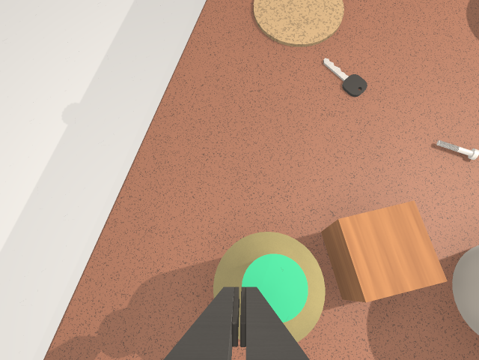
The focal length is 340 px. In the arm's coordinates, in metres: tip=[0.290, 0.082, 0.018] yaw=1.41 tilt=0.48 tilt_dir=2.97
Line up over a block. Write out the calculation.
Block: at (382, 253)
Going straight down, the gripper lands at: (240, 295)
Error right in the image ≈ 0.094 m
Error up in the image ≈ 0.025 m
Image right, in the arm's axes = (cos(yaw), sin(yaw)) = (cos(1.41), sin(1.41)) = (0.160, 0.987)
Image up, in the arm's axes = (-sin(yaw), cos(yaw)) = (-0.987, 0.160)
Move = error right × image right + error up × image up = 0.094 × (0.160, 0.987) + 0.025 × (-0.987, 0.160) = (-0.010, 0.097) m
Goal = tip + move = (0.290, 0.082) + (-0.010, 0.097) = (0.280, 0.179) m
Distance to move = √((-0.010)² + 0.097²) = 0.098 m
Lined up before moving (within 0.02 m)? 0.098 ≥ 0.02, so no
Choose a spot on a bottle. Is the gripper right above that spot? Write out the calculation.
Bottle: at (276, 277)
Going straight down, the gripper lands at: (240, 295)
Error right in the image ≈ 0.016 m
Error up in the image ≈ 0.008 m
Image right, in the arm's axes = (cos(yaw), sin(yaw)) = (cos(1.41), sin(1.41)) = (0.160, 0.987)
Image up, in the arm's axes = (-sin(yaw), cos(yaw)) = (-0.987, 0.160)
Move = error right × image right + error up × image up = 0.016 × (0.160, 0.987) + 0.008 × (-0.987, 0.160) = (-0.005, 0.017) m
Goal = tip + move = (0.290, 0.082) + (-0.005, 0.017) = (0.285, 0.099) m
Distance to move = √((-0.005)² + 0.017²) = 0.018 m
Lined up (within 0.02 m)? 0.018 < 0.02, so yes
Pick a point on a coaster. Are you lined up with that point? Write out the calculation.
Coaster: at (299, 20)
Going straight down, the gripper lands at: (240, 295)
Error right in the image ≈ 0.058 m
Error up in the image ≈ 0.267 m
Image right, in the arm's axes = (cos(yaw), sin(yaw)) = (cos(1.41), sin(1.41)) = (0.160, 0.987)
Image up, in the arm's axes = (-sin(yaw), cos(yaw)) = (-0.987, 0.160)
Move = error right × image right + error up × image up = 0.058 × (0.160, 0.987) + 0.267 × (-0.987, 0.160) = (-0.254, 0.100) m
Goal = tip + move = (0.290, 0.082) + (-0.254, 0.100) = (0.036, 0.182) m
Distance to move = √((-0.254)² + 0.100²) = 0.273 m
Lined up (within 0.02 m)? 0.273 ≥ 0.02, so no
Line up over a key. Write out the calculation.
Key: at (349, 81)
Going straight down, the gripper lands at: (240, 295)
Error right in the image ≈ 0.103 m
Error up in the image ≈ 0.194 m
Image right, in the arm's axes = (cos(yaw), sin(yaw)) = (cos(1.41), sin(1.41)) = (0.160, 0.987)
Image up, in the arm's axes = (-sin(yaw), cos(yaw)) = (-0.987, 0.160)
Move = error right × image right + error up × image up = 0.103 × (0.160, 0.987) + 0.194 × (-0.987, 0.160) = (-0.175, 0.133) m
Goal = tip + move = (0.290, 0.082) + (-0.175, 0.133) = (0.115, 0.215) m
Distance to move = √((-0.175)² + 0.133²) = 0.220 m
Lined up before moving (within 0.02 m)? 0.220 ≥ 0.02, so no
